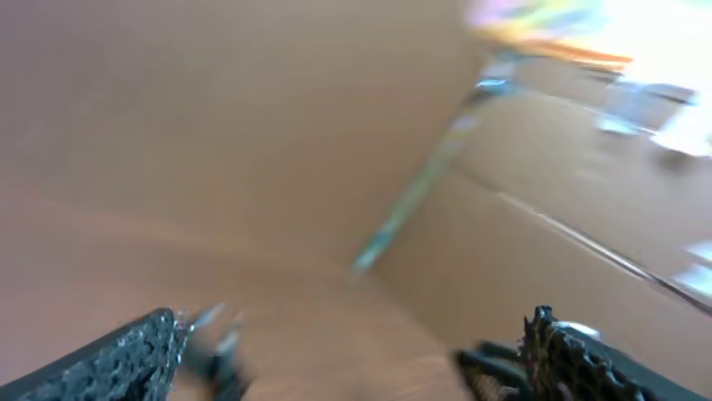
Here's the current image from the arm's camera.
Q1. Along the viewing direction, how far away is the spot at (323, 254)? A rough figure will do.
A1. About 103 cm.

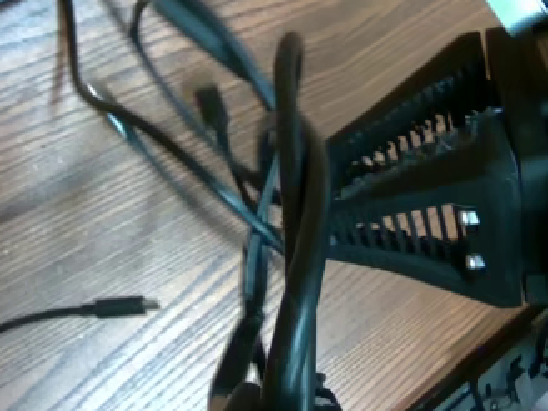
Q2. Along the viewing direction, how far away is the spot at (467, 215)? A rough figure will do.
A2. About 15 cm.

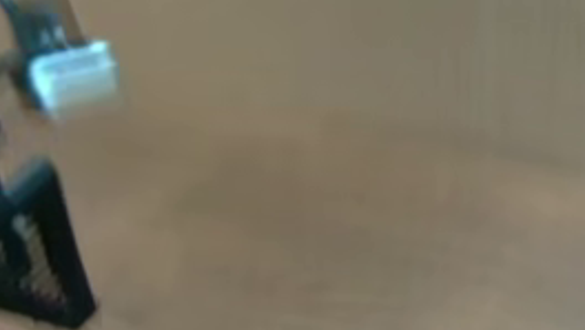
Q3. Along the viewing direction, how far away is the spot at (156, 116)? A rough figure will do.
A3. About 113 cm.

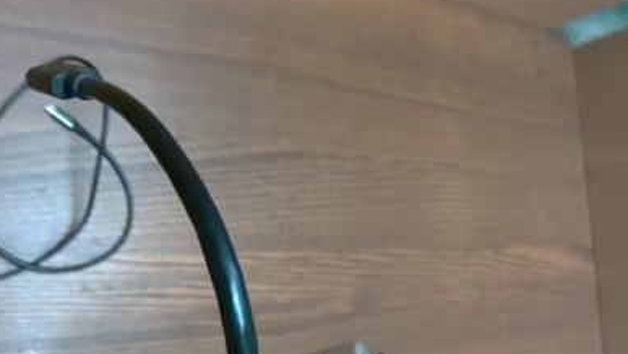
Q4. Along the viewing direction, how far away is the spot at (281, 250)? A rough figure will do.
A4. About 59 cm.

